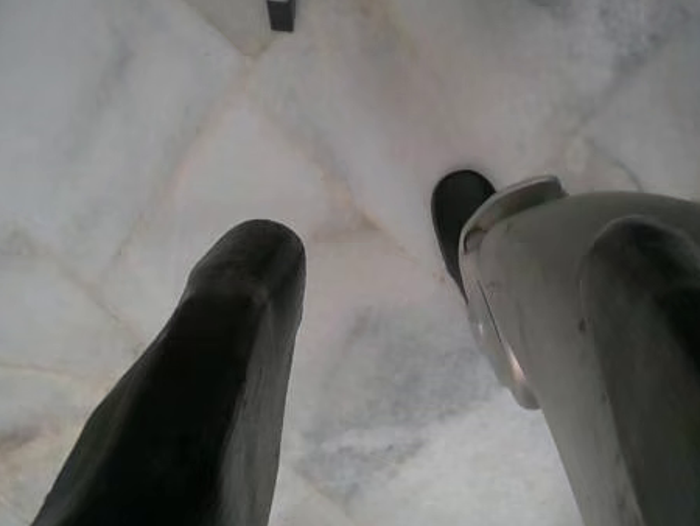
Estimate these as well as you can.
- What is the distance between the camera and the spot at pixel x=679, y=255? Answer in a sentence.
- Looking through the camera, the spot at pixel x=679, y=255 is about 0.085 m away.
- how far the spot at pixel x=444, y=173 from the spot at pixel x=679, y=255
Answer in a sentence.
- The distance from the spot at pixel x=444, y=173 to the spot at pixel x=679, y=255 is 0.519 m.
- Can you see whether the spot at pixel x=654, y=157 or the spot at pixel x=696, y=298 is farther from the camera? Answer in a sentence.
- Of the two, the spot at pixel x=654, y=157 and the spot at pixel x=696, y=298, the farther is the spot at pixel x=654, y=157.
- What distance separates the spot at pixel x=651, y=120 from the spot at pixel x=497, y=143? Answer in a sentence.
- In the real scene, the spot at pixel x=651, y=120 and the spot at pixel x=497, y=143 are separated by 0.148 m, point to point.
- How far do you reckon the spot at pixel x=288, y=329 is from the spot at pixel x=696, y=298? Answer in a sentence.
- distance from the spot at pixel x=288, y=329 to the spot at pixel x=696, y=298 is roughly 0.055 m
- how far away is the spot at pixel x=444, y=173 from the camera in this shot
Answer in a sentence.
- In camera coordinates, the spot at pixel x=444, y=173 has a depth of 0.596 m.
